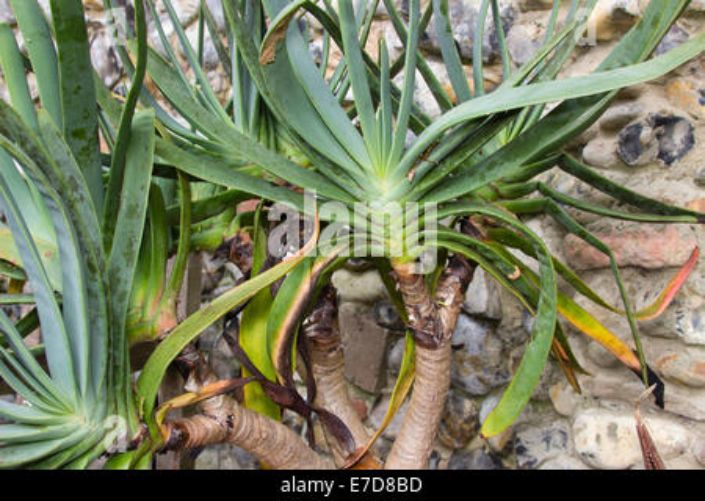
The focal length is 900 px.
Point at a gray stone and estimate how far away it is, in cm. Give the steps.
Position in the image: (622, 439)
Opposite edges: (574, 437), (690, 439)
Span in pixels = √((690 − 574)² + (439 − 437)²) = 116 px
Physical span ≈ 14.1 cm
Depth = focal length × physical span ÷ span in pixels = 900 × 14.1 ÷ 116 = 109.4 cm
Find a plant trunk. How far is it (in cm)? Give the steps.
Position in the image: (428, 359)
Opposite edges: (412, 468), (451, 257)
Span in pixels = √((451 − 412)² + (468 − 257)²) = 215 px
Physical span ≈ 22.0 cm
Depth = focal length × physical span ÷ span in pixels = 900 × 22.0 ÷ 215 = 92.1 cm
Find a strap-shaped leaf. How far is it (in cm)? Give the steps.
Position in the image: (539, 327)
Opposite edges: (505, 212), (520, 412)
Span in pixels = √((520 − 505)² + (412 − 212)²) = 201 px
Physical span ≈ 17.7 cm
Depth = focal length × physical span ÷ span in pixels = 900 × 17.7 ÷ 201 = 79.3 cm
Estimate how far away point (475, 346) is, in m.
1.237
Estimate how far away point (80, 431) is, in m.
0.780
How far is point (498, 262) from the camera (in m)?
0.892
